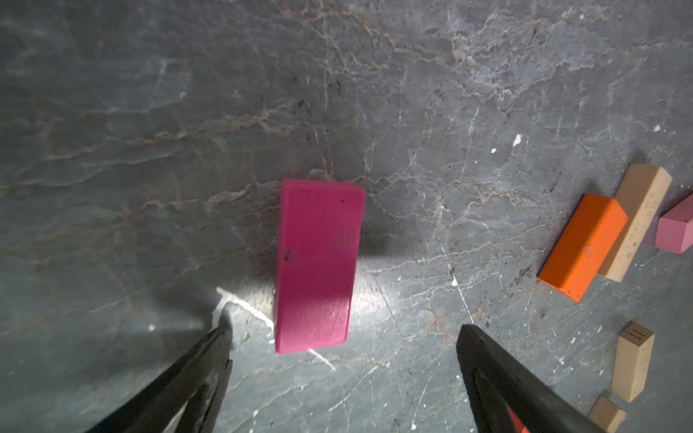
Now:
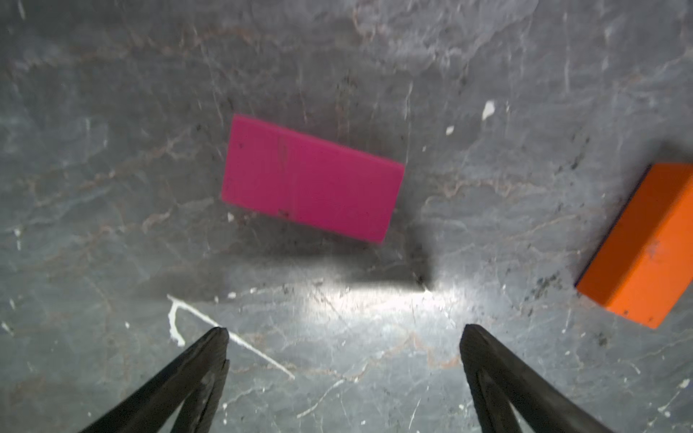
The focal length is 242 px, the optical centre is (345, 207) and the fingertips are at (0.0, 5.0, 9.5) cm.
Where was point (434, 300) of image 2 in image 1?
[458, 287]
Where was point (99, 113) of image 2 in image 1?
[183, 57]
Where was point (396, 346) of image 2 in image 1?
[424, 329]
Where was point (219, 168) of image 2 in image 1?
[313, 150]
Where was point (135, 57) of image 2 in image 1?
[249, 7]
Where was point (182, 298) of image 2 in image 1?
[235, 292]
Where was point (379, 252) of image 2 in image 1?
[429, 245]
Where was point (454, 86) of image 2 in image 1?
[502, 117]
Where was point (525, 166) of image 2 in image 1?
[528, 186]
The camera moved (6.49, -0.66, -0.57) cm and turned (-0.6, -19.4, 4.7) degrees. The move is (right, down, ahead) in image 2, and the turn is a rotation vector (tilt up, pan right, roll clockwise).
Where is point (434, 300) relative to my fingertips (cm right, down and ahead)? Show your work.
Match in image 1: (458, 287)
Lens distortion: small
Without the rotation = (458, 287) rotated by (0.6, 19.4, -4.7) degrees = (590, 290)
Disparity in x = 590 - 434 = 156 px
Pixels from centre = 590 - 345 = 245 px
Depth = (focal length · move right - pixels from centre · move ahead) / disparity = (242 · 6.49 - 245 · (-0.57)) / 156 = (1570.58 - (-139.65)) / 156 = 1710.23 / 156 = 11.0 cm
Right of the camera ≈ 4.0 cm
Down from the camera ≈ 4.0 cm
Offset = (right, down, depth) - fingertips = (4.0, 4.0, 11.0) - (0.0, 5.0, 9.5) = (4.0, -1.0, 1.5) cm
Is that point where the fingertips would close? no
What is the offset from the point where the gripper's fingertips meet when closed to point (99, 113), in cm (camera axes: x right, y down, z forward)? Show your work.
Match in image 1: (183, 57)
Lens distortion: small
Without the rotation = (183, 57) rotated by (0.6, 19.4, -4.7) degrees = (273, 85)
Disparity in x = 273 - 99 = 174 px
Pixels from centre = 273 - 345 = -72 px
Depth = (focal length · move right - pixels from centre · move ahead) / disparity = (242 · 6.49 - (-72) · (-0.57)) / 174 = (1570.58 - 41.04) / 174 = 1529.54 / 174 = 8.8 cm
Right of the camera ≈ -9.0 cm
Down from the camera ≈ -3.2 cm
Offset = (right, down, depth) - fingertips = (-9.0, -3.2, 8.8) - (0.0, 5.0, 9.5) = (-9.0, -8.2, -0.7) cm
Is that point where the fingertips would close? no
